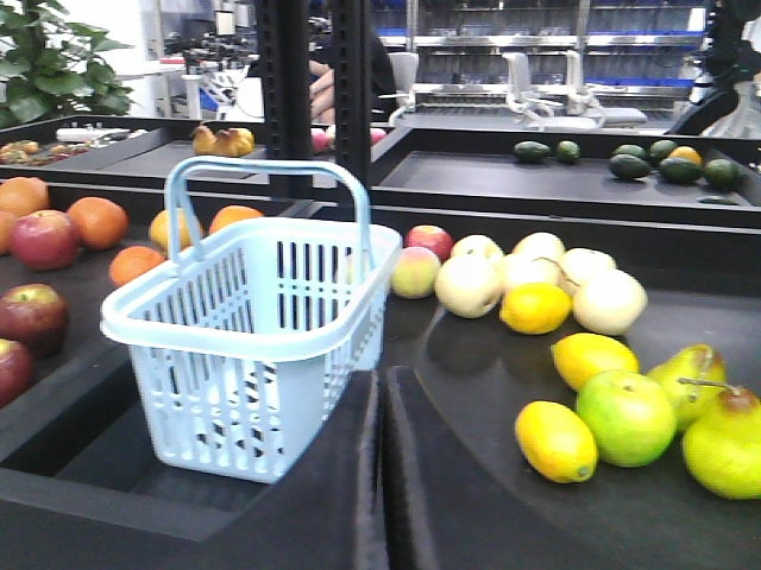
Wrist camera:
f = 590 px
- If an object sitting exactly at the photo's centre swapped places with the apple, which way would that object move, left or right?
a: right b: left
- b: left
- Imagine showing someone this image flipped left-to-right; which object would they see farther right, the apple or the lemon?
a: the apple b: the lemon
- a: the apple
- If air were blown at the lemon from the outside inward toward the photo's middle, which way would the lemon be pushed, right or left?
a: right b: left
- b: left
- Using top-left origin pixel coordinates, which of the lemon or the orange @ (101,220) has the minimum vertical coordinate?
a: the orange b: the lemon
- a: the orange
- Cutting away the image from the top down, is the orange @ (101,220) gone before the lemon?
a: yes b: no
- a: yes
